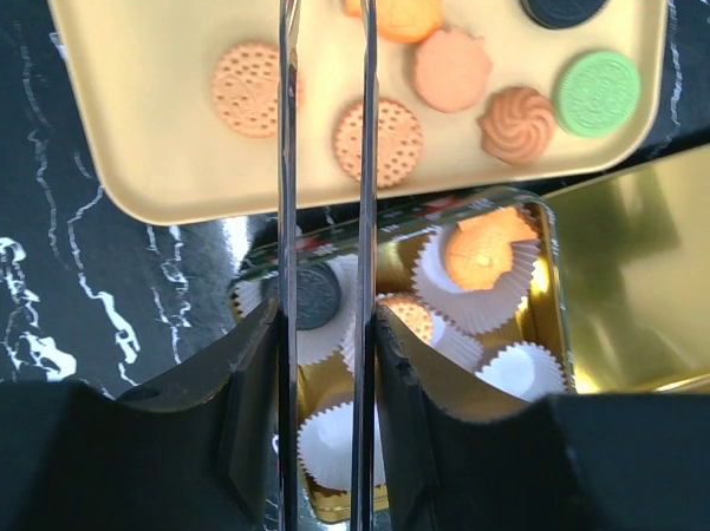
Question: If a curtain were drawn across the photo starting from the right edge, would the orange swirl be hidden before the centre is?
Answer: yes

Question: If the orange swirl were pushed a little toward the right edge of the frame, would it get farther from the centre?
Answer: yes

